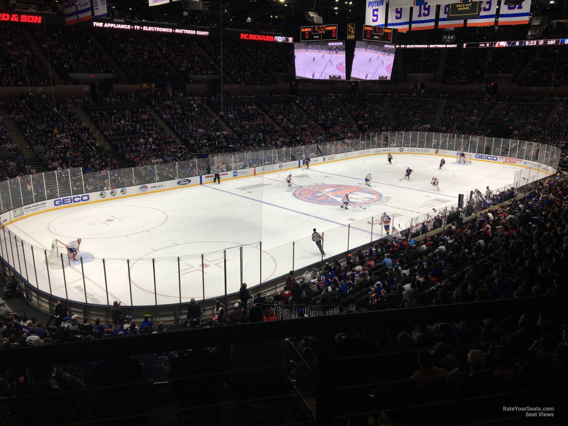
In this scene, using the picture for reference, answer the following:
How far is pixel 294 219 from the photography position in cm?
2467

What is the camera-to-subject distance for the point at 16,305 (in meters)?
15.5

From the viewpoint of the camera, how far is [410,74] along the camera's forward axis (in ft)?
202

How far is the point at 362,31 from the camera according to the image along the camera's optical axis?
2802 centimetres

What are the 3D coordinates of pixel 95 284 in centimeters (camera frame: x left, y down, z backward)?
(636, 242, -1513)

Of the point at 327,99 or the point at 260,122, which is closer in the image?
the point at 260,122

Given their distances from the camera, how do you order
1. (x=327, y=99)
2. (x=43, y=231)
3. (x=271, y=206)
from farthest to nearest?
(x=327, y=99), (x=271, y=206), (x=43, y=231)

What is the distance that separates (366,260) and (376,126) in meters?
41.9

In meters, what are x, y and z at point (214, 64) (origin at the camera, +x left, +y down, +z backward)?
(7.60, -16.14, -48.72)

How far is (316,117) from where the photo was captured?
52156mm

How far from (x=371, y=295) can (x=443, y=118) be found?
48.4 m

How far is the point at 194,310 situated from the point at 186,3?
17.1m

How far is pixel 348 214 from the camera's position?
25.8m

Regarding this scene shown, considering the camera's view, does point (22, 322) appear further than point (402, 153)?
No

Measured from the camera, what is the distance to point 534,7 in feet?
109

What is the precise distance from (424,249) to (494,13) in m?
14.4

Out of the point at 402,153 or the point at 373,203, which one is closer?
the point at 373,203

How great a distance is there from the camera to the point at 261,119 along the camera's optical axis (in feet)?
155

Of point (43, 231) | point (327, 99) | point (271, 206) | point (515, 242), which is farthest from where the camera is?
point (327, 99)

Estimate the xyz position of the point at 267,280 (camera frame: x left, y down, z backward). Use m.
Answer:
(0.59, 2.42, -16.16)

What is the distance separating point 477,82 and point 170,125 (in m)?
39.1

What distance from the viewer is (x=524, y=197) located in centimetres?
2505

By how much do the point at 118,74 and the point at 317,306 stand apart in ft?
119
